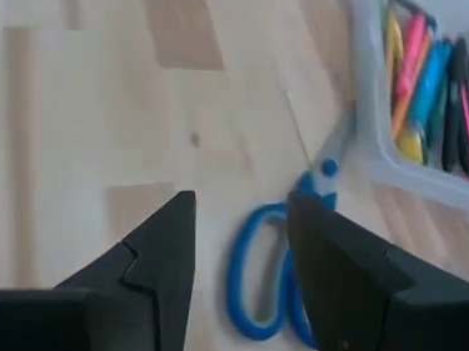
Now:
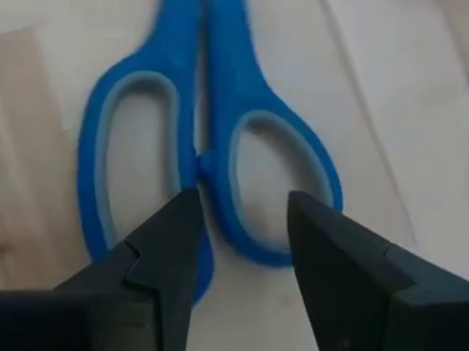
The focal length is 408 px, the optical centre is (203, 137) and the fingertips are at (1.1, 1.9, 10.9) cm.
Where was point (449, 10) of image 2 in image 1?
[382, 206]
